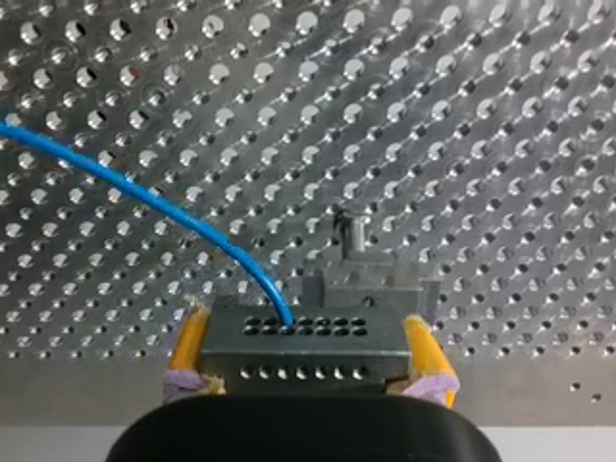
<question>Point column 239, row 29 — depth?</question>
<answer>9.9 in.</answer>
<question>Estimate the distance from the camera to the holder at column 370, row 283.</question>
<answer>6.9 in.</answer>
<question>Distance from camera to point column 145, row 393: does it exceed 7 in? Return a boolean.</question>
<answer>True</answer>
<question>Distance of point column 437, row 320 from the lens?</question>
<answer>13.2 in.</answer>
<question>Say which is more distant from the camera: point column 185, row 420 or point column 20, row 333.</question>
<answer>Point column 20, row 333.</answer>
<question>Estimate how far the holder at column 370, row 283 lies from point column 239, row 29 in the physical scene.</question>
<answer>5.4 in.</answer>
